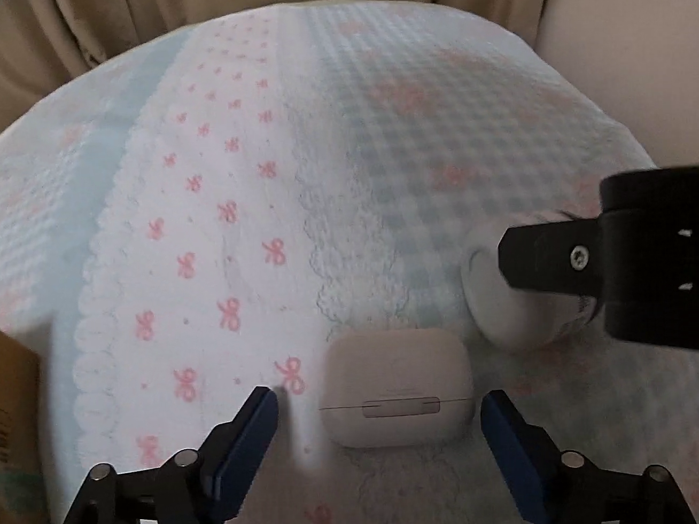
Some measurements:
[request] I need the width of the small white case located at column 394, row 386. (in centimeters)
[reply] about 5.4 centimeters
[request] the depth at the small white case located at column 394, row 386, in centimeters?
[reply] about 11.1 centimeters
